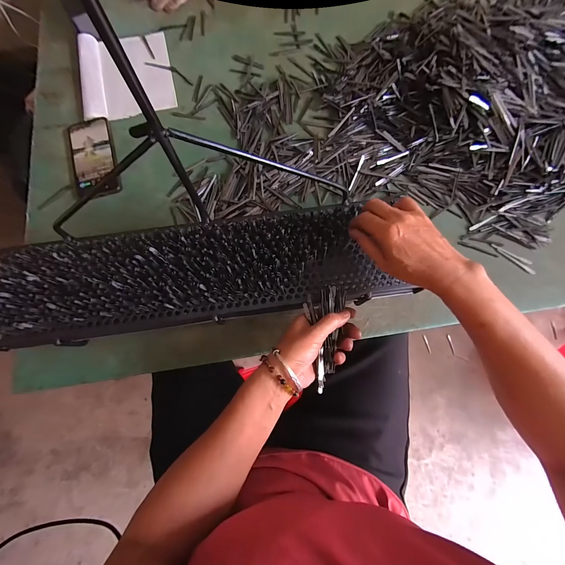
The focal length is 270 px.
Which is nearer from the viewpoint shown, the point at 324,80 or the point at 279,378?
the point at 279,378

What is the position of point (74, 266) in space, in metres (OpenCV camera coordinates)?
(-0.281, -0.022, 0.360)

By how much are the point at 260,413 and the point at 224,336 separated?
5.91 inches

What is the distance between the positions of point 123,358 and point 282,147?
1.476 feet

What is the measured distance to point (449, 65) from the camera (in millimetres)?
455

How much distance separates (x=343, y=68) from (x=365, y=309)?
0.493m

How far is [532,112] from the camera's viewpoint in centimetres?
45.5

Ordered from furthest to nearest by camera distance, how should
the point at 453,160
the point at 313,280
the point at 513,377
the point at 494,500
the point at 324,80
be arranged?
1. the point at 494,500
2. the point at 324,80
3. the point at 453,160
4. the point at 313,280
5. the point at 513,377

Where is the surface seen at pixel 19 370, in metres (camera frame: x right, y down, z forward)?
(-0.390, 0.130, 0.395)

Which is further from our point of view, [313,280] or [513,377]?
[313,280]

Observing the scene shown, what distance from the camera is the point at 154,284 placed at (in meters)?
0.355

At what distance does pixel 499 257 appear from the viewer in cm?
45.1

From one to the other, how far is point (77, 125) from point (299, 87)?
17.03 inches

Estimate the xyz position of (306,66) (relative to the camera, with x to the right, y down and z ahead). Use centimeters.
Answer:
(5.0, -44.6, 55.2)

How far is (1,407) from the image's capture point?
101.3 cm

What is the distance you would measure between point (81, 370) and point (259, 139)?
1.613ft

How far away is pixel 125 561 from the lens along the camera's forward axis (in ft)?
0.756

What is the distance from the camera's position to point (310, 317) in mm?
340

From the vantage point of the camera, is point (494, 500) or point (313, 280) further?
point (494, 500)

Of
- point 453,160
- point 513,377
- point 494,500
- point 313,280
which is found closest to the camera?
point 513,377

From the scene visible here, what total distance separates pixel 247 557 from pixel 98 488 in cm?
103.4

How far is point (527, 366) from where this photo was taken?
246mm

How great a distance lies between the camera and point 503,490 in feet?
2.931
